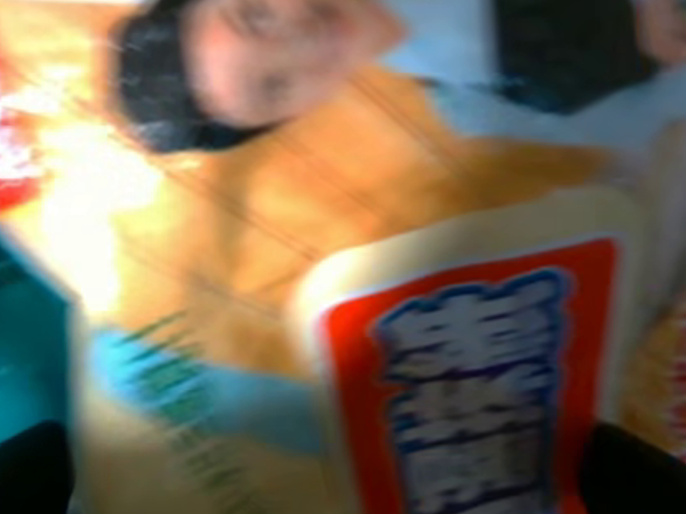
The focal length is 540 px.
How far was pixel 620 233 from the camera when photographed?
79 millimetres

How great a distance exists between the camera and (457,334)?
0.079 metres

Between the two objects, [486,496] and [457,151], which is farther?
[486,496]

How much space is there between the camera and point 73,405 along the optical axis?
100 millimetres

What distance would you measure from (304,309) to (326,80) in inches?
1.15

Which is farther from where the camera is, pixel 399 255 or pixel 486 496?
pixel 486 496

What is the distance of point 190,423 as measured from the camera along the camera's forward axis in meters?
0.075

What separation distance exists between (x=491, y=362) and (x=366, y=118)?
0.140 ft

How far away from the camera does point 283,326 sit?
2.82 inches

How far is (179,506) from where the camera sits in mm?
81

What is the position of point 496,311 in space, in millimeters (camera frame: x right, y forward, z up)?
(22, 79, -8)

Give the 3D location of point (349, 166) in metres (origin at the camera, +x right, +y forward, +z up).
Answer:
(0.001, 0.065, 0.011)

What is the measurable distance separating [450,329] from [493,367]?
0.011 metres

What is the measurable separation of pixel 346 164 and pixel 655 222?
0.049 meters

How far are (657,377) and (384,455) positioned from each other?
49mm

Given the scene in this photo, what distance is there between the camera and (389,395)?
0.081 metres

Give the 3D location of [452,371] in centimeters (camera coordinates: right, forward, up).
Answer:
(1.6, 8.2, -1.7)

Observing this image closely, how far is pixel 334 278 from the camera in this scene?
71 mm

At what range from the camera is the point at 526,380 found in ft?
0.280

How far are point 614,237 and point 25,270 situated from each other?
0.101m
